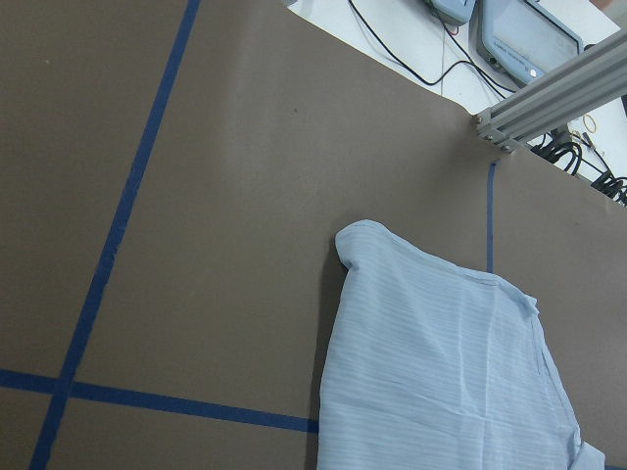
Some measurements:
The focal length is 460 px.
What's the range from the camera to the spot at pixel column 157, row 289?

33.8 cm from the camera.

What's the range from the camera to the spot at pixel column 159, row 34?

39.6 cm from the camera.

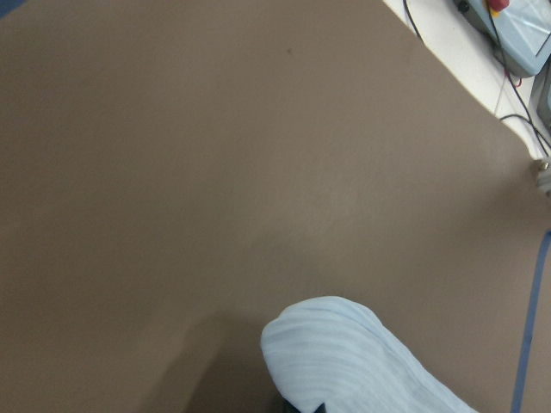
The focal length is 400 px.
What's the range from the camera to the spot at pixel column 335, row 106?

27.3 cm from the camera.

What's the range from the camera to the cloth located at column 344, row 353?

19.1 cm from the camera.

